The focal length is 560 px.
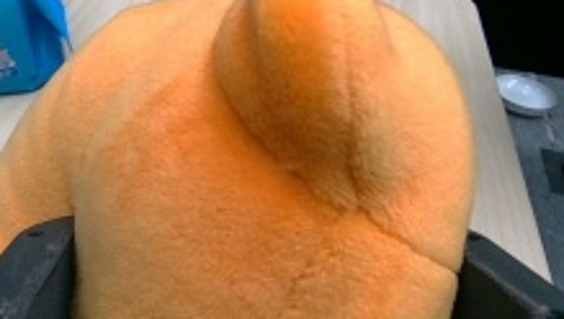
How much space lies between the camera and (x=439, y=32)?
0.397 metres

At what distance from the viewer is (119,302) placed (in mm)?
73

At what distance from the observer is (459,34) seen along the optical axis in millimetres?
398

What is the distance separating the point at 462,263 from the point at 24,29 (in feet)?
0.759

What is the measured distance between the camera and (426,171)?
76 millimetres

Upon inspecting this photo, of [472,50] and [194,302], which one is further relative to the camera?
[472,50]

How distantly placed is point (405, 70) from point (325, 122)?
0.044ft

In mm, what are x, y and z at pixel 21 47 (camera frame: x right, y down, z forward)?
(-122, -53, 253)

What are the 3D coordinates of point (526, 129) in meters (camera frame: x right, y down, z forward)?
(0.651, -0.073, 1.645)

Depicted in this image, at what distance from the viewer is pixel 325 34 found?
2.77 inches

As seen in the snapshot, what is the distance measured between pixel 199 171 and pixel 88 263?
2.3 centimetres

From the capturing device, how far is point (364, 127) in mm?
71

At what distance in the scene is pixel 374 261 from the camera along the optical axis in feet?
0.234

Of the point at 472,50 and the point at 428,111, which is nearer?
the point at 428,111

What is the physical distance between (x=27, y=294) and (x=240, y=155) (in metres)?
0.033

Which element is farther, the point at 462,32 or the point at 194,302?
the point at 462,32

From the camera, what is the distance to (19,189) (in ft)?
0.292

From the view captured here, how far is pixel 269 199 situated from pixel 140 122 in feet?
0.066

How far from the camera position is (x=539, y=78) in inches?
72.59

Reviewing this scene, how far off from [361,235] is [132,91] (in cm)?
3.6

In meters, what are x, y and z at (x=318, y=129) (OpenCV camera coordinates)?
(0.004, -0.003, 0.071)
